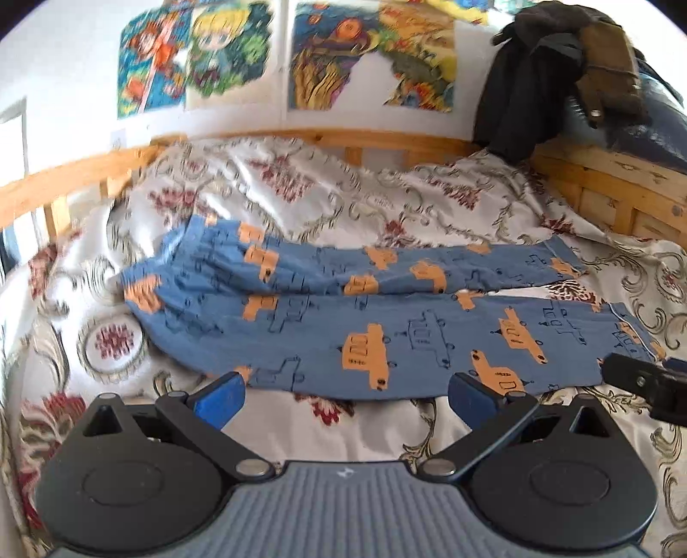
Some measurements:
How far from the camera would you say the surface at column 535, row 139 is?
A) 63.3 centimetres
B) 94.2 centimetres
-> A
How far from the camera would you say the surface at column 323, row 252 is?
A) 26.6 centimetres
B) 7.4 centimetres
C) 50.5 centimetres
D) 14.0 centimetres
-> C
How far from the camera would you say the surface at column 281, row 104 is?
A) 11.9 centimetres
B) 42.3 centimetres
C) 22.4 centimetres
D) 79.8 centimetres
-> D
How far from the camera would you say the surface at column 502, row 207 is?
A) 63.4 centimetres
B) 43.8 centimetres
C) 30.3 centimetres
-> A
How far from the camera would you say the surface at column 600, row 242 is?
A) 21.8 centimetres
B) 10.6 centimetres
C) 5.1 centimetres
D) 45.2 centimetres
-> D
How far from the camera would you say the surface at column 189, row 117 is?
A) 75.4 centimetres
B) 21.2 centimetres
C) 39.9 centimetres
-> A
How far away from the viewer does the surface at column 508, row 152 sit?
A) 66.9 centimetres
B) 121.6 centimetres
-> A
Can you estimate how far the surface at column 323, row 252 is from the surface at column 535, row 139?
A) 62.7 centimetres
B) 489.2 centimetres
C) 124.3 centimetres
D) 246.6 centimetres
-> A
